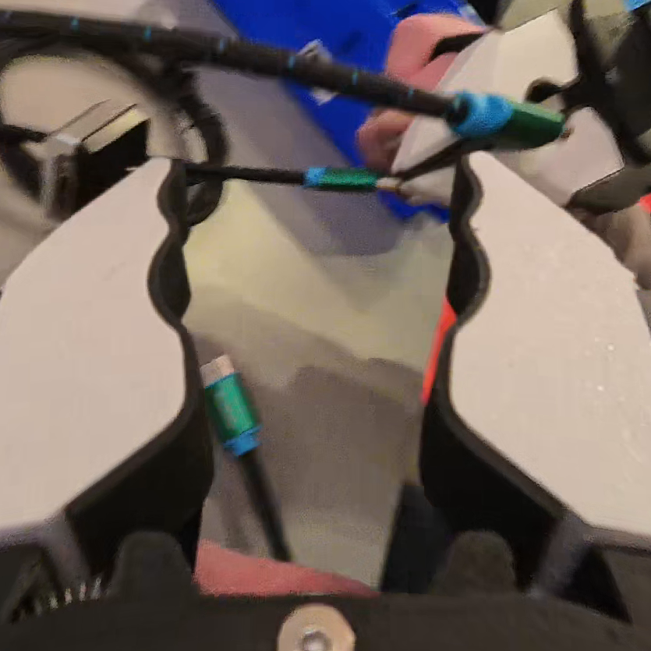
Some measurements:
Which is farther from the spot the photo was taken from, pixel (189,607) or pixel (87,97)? pixel (87,97)
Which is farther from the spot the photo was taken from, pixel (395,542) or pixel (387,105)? pixel (395,542)
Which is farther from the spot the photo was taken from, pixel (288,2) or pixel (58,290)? pixel (288,2)
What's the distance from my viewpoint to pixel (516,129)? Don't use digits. one hundred fifty-two millimetres
